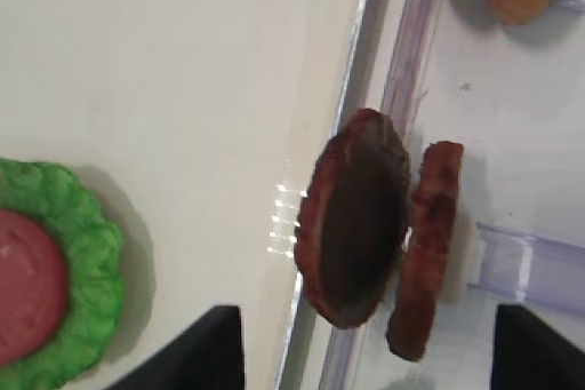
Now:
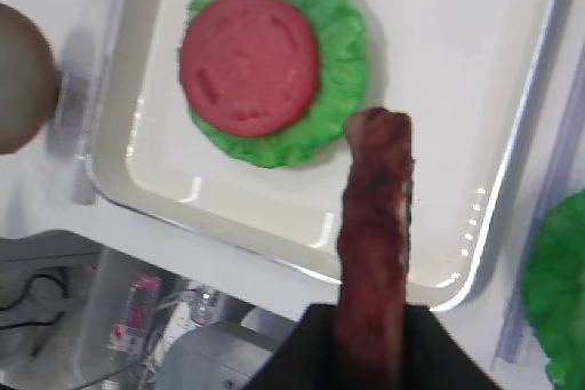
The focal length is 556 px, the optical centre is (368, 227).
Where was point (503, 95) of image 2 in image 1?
[277, 305]
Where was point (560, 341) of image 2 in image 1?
out of view
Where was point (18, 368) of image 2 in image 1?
out of view
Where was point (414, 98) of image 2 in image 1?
[185, 306]
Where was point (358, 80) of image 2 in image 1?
[114, 301]
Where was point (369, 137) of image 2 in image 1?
moved
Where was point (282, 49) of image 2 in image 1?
[21, 269]
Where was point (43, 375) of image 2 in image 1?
out of view
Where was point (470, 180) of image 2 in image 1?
out of view
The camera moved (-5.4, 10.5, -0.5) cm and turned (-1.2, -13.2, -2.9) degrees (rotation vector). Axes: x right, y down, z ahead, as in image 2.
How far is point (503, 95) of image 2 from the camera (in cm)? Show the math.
In image 1: (277, 305)
Lens distortion: small
Without the rotation = (277, 305) rotated by (1.2, 13.2, 2.9) degrees = (402, 291)
Disparity in y = 291 - 95 = 196 px
Pixels from centre = 291 - 227 = 64 px
Depth = (focal length * move down - pixels from centre * move ahead) / disparity = (556 * 10.5 - 64 * (-0.5)) / 196 = (5838 - (-32)) / 196 = 5870 / 196 = 29.9 cm
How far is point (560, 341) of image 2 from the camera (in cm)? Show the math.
In image 1: out of view, so can't triangulate
Depth by eye ~ 27.2 cm
